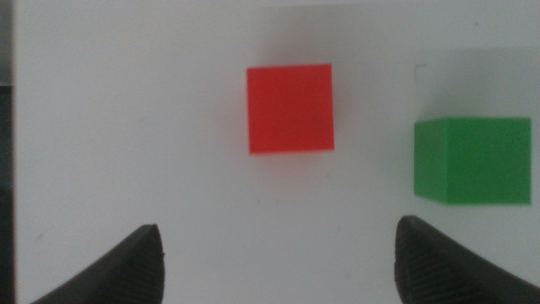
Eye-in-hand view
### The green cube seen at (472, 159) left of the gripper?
No

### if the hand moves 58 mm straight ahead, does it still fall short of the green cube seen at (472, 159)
Yes

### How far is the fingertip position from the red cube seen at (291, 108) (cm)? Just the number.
11.5

